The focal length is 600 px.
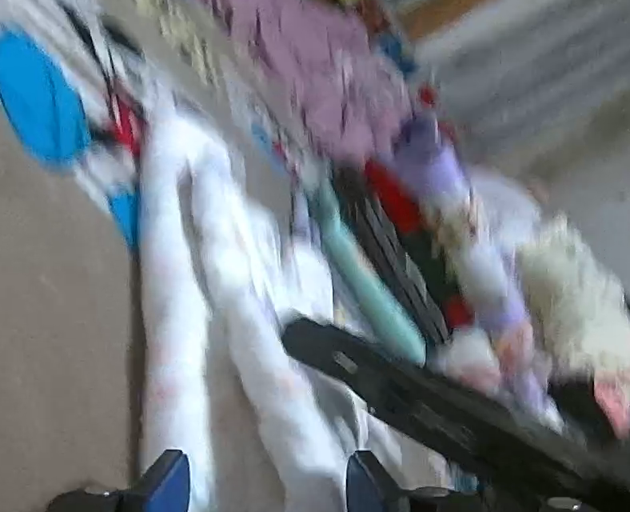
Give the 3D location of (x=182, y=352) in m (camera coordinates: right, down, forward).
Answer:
(-0.050, 0.036, 0.221)

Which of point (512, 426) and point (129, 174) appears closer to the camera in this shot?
point (512, 426)

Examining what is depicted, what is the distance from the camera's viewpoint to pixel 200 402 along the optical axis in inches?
8.14

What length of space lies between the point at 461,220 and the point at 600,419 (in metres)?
0.328

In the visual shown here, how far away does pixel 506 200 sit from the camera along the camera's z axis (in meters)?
1.451

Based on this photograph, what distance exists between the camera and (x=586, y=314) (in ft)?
3.320

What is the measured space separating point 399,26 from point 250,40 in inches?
26.40

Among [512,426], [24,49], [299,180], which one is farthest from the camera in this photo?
[299,180]

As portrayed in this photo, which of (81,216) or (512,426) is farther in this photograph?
(81,216)

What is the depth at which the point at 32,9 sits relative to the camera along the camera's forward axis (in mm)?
340

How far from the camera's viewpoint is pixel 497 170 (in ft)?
7.085

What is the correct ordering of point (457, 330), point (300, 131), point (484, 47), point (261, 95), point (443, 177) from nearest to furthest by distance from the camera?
point (443, 177), point (457, 330), point (261, 95), point (300, 131), point (484, 47)

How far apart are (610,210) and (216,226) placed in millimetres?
2012

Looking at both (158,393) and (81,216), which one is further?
(81,216)

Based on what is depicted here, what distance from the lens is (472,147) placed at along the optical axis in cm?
211.1

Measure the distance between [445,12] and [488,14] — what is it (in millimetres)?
150

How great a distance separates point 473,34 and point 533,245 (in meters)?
1.012

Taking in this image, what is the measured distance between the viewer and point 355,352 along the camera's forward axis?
0.752ft

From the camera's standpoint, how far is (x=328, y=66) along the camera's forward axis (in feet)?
5.343

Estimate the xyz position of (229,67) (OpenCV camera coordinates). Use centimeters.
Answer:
(-14.0, -32.1, 96.7)

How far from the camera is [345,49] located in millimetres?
1694

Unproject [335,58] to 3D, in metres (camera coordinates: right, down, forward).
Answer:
(0.064, -0.572, 1.658)

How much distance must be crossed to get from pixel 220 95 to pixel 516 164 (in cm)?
170.0
